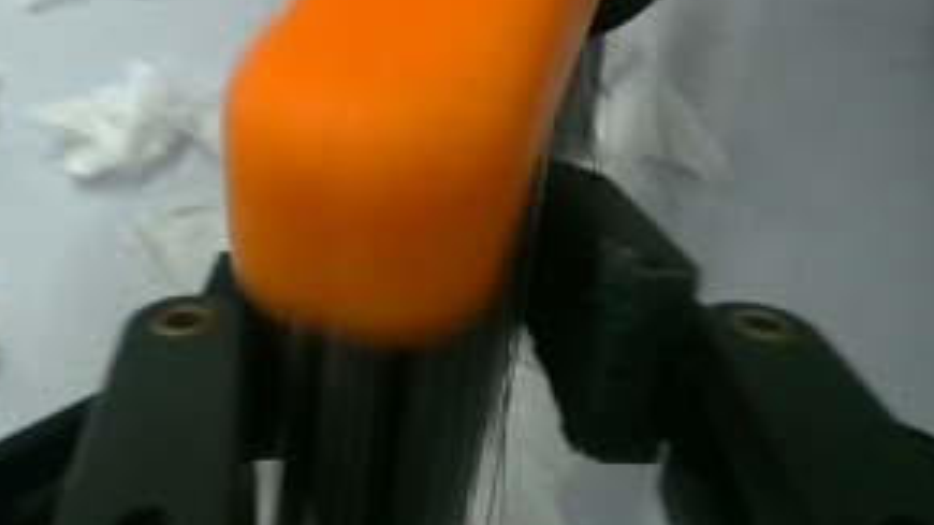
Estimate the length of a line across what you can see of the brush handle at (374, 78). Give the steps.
True size ≈ 3.2 cm
Edges: (258, 36), (542, 140)
Apparent size = √((542 - 258)² + (140 - 36)²) = 302 px
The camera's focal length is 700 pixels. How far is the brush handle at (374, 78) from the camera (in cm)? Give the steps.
Distance = focal length · true size / apparent size = 700 · 3.2 / 302 = 7.4 cm
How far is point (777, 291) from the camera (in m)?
0.185
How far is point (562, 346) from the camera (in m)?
0.088
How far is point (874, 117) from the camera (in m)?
0.201
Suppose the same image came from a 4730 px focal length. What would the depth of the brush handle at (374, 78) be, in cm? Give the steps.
Distance = focal length · true size / apparent size = 4730 · 3.2 / 302 = 50.1 cm
